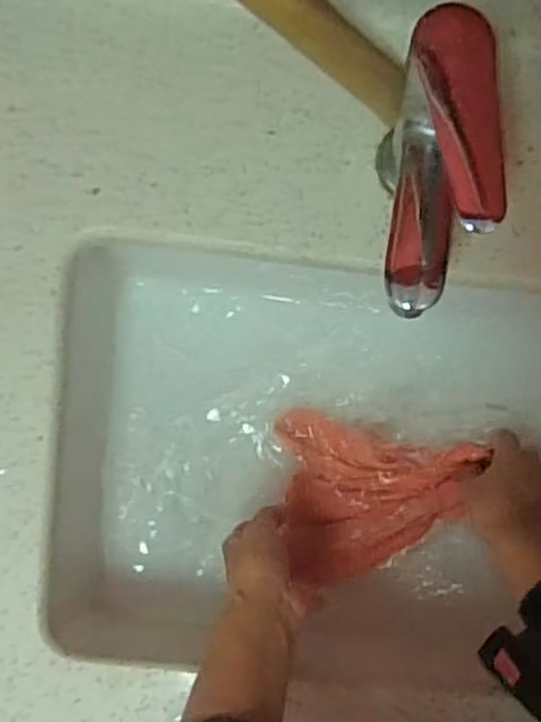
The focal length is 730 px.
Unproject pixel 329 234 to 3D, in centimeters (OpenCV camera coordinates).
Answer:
(4.4, -8.3, 52.7)

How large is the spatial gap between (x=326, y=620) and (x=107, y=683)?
17.5cm

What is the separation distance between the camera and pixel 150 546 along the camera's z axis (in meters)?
0.656

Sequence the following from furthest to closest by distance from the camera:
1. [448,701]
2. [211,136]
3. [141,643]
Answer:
[141,643] > [211,136] > [448,701]

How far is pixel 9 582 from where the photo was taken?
52.6 centimetres

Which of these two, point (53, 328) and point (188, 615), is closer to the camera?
point (53, 328)

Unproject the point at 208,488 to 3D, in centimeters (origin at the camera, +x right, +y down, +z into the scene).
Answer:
(-5.3, 11.8, 66.2)

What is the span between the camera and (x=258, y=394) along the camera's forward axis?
66.3cm

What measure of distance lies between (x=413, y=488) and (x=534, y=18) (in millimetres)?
363

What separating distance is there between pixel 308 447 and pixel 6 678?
0.970ft

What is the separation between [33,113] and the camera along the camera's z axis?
0.554 metres

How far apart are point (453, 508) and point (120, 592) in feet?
0.993

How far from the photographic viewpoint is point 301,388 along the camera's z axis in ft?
2.164

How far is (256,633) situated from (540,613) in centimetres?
18.5

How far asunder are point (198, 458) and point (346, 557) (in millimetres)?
158

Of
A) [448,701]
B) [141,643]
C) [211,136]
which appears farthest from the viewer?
[141,643]

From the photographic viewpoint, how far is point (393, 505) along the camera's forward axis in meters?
0.635

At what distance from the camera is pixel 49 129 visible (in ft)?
1.815

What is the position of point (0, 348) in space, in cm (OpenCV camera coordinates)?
(-17.9, -0.2, 54.4)

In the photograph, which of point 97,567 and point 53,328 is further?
point 97,567

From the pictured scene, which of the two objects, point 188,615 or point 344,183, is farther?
point 188,615

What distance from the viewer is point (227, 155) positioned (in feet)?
1.780

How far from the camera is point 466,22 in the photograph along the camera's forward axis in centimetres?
37.6
